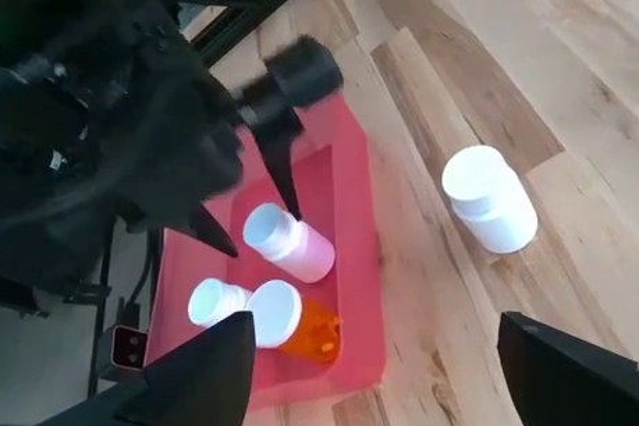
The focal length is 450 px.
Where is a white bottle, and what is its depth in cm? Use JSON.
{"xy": [492, 206], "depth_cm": 25.0}
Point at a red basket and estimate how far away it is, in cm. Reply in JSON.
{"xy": [343, 164], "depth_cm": 33.7}
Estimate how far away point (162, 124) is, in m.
0.203
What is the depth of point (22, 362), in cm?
263.2
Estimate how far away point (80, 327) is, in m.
2.406
